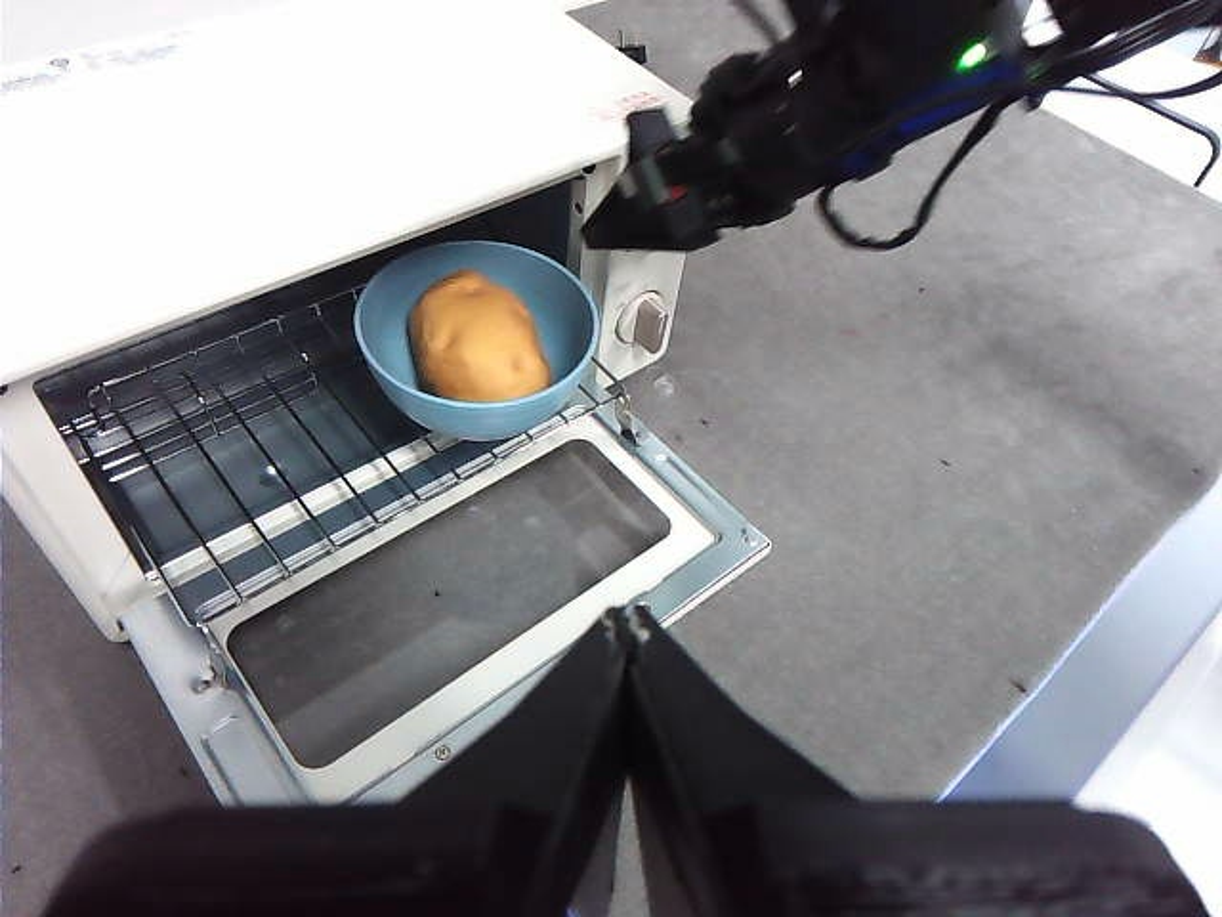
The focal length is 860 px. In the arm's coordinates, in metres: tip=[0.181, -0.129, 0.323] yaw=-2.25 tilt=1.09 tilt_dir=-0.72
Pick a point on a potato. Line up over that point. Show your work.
Potato: pixel (480, 339)
Where the gripper would land: below the picture
Error right in the picture ≈ -0.060 m
Error up in the picture ≈ 0.282 m
Picture right, in the arm's axes = (cos(yaw), sin(yaw)) = (cos(-2.25), sin(-2.25)) = (-0.628, -0.778)
Picture up, in the arm's axes = (-sin(yaw), cos(yaw)) = (0.778, -0.628)
Move = error right · picture right + error up · picture up = -0.060 · (-0.628, -0.778) + 0.282 · (0.778, -0.628) = (0.257, -0.130) m
New position = tip + move = (0.181, -0.129) + (0.257, -0.130) = (0.438, -0.259) m
Length of the move = √(0.257² + (-0.130)²) = 0.288 m
Lined up to begin with (within 0.02 m)? 0.288 ≥ 0.02, so no
